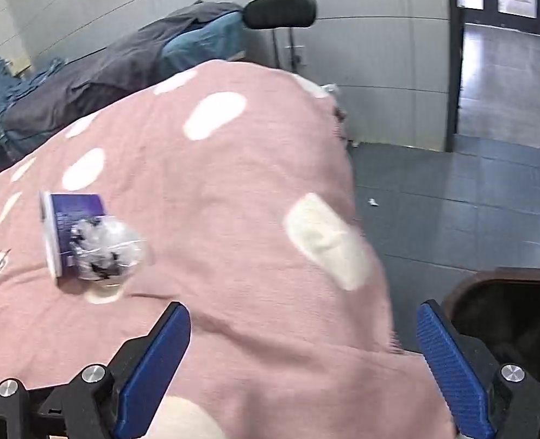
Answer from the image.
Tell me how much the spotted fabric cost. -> Can't tell from the photo.
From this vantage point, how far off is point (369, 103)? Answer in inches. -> ~50.8 in
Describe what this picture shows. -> A gripper with blue-padded fingers is over a pink, white-spotted cloth holding a purple-and-white box and a crinkled, shiny clear-and-dark item, with a grey tiled floor and a dark round container to the right.
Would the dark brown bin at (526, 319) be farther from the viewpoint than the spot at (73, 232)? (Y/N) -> Y
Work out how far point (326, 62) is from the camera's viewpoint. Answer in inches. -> ~48.8 in
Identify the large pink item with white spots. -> It is a pink cloth or blanket with white polka dots.
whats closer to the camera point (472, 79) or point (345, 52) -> Point (345, 52)
